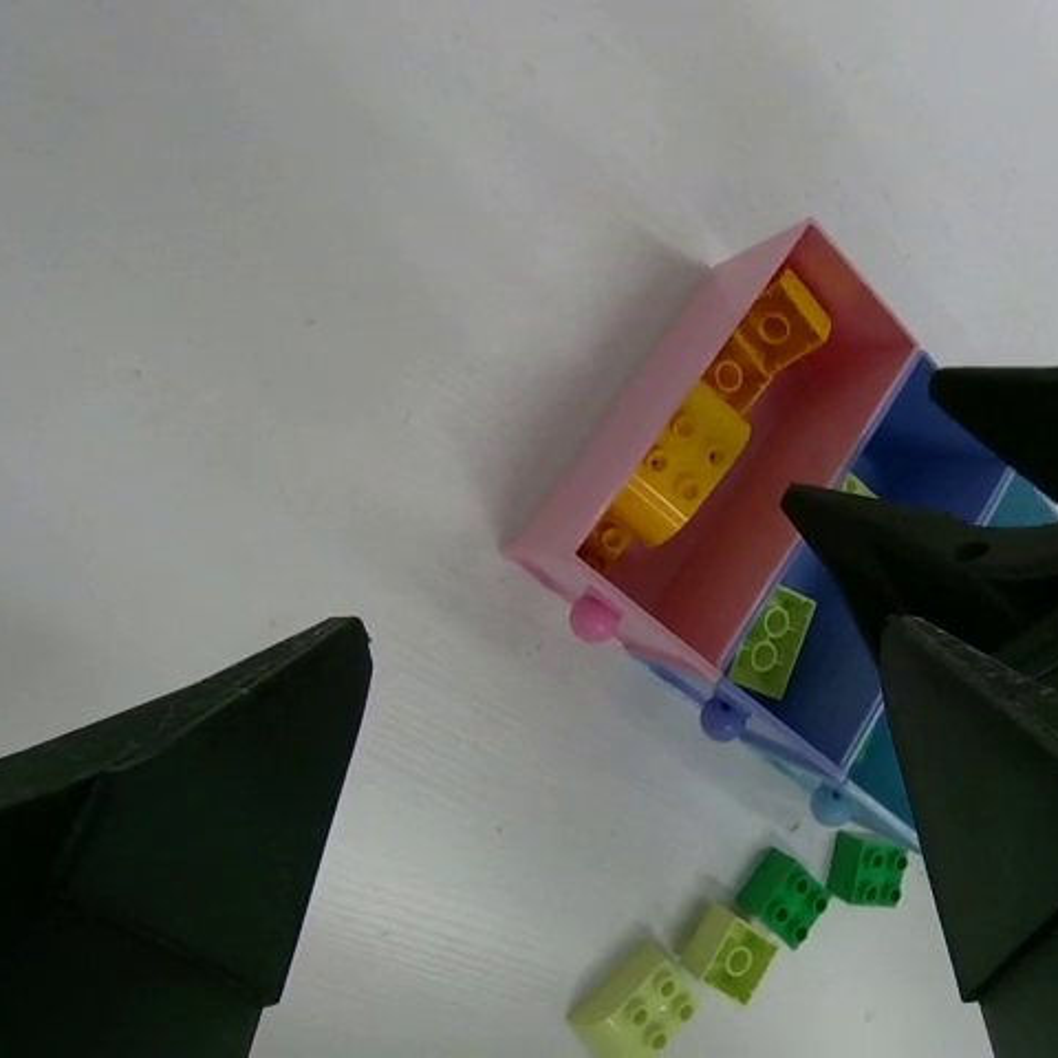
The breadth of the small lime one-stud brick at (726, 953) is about 4cm.
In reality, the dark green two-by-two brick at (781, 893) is 4cm wide.
